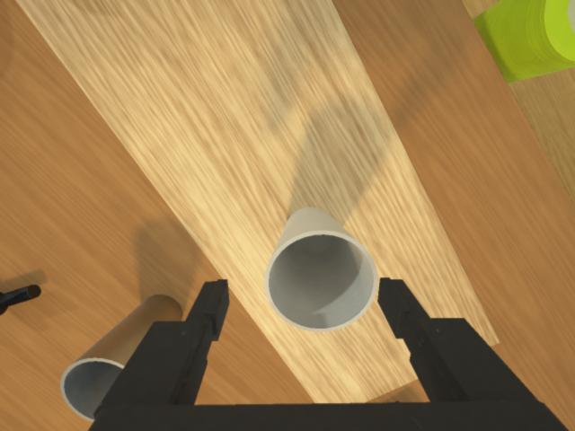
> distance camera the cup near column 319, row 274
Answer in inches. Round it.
The depth is 11 in.
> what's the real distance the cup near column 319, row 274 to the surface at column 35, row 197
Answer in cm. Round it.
Just about 31 cm.
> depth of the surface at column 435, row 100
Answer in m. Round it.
0.27 m or so.
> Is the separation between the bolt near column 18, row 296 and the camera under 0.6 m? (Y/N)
Y
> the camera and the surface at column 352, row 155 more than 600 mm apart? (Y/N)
N
